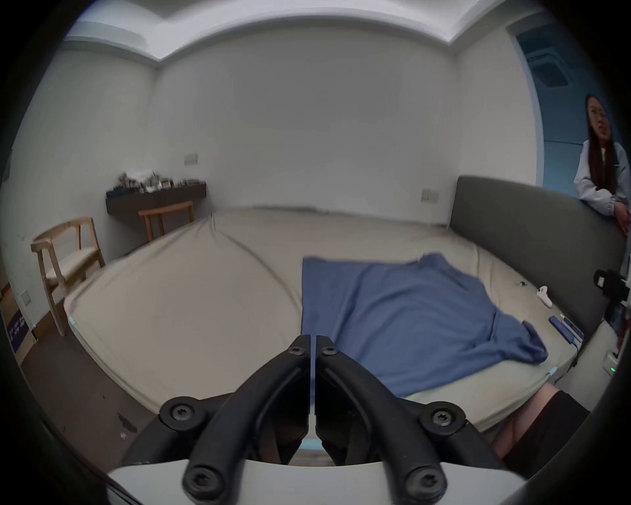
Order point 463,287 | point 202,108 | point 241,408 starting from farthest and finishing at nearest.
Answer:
point 202,108 → point 463,287 → point 241,408

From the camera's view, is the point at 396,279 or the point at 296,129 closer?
the point at 396,279

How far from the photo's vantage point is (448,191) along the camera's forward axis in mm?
1326

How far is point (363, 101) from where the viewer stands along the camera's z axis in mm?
1123

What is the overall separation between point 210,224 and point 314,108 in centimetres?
115.4

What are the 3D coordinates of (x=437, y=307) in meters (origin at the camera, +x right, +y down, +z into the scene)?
(0.316, 0.139, 0.406)

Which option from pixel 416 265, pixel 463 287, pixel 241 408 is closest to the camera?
pixel 241 408

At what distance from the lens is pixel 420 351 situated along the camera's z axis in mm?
288

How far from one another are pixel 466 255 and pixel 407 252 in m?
0.384

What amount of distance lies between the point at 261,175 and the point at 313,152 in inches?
18.35

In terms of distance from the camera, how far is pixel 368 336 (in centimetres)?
33.1

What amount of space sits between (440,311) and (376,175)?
1.244 m

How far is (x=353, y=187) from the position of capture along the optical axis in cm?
141.3

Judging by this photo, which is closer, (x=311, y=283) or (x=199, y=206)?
(x=311, y=283)

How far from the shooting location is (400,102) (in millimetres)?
1084

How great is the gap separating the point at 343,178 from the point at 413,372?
1.394 metres

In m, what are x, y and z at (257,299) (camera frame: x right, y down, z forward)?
(-0.140, 0.111, 0.426)

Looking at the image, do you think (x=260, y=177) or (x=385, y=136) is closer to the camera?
(x=385, y=136)

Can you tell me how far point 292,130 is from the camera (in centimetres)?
126.3

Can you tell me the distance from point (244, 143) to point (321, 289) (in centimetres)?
145.1

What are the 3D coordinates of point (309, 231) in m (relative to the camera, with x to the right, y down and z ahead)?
(-0.034, -0.108, 0.937)

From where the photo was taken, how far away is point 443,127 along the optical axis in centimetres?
110.8

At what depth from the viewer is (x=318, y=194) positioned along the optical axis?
1.458 metres
